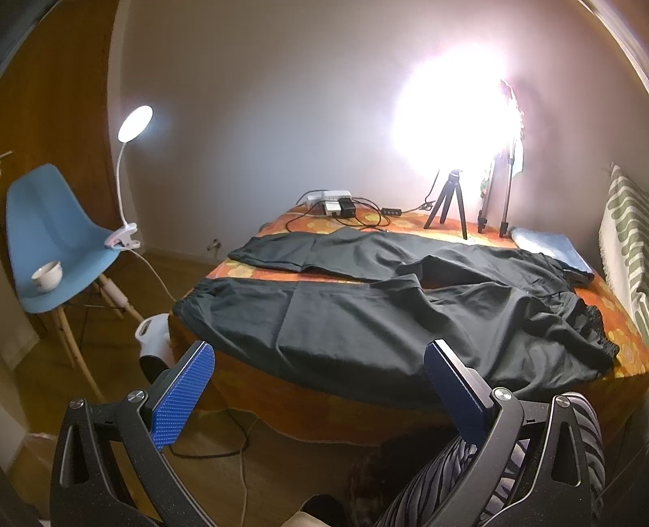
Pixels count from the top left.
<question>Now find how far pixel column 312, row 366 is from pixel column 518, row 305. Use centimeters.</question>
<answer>approx 34.0 cm</answer>
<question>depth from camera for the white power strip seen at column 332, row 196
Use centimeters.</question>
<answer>The white power strip seen at column 332, row 196 sits about 77.4 cm away.</answer>
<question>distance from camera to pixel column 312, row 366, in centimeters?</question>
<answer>31.1 cm from the camera.</answer>
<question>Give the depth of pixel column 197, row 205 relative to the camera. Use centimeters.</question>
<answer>The camera is 118.0 cm from pixel column 197, row 205.</answer>
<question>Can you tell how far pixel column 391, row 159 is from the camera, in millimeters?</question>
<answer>Close to 763 mm.</answer>
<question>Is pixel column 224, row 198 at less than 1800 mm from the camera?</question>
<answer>Yep.</answer>
